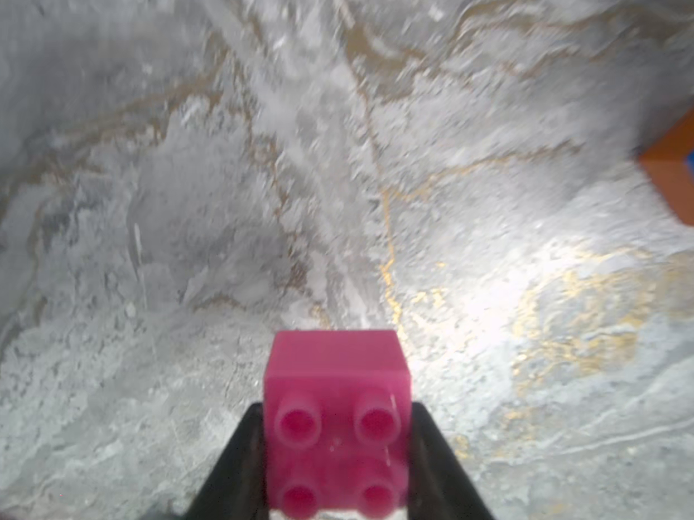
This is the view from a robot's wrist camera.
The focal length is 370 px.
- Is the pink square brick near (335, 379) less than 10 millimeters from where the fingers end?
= no
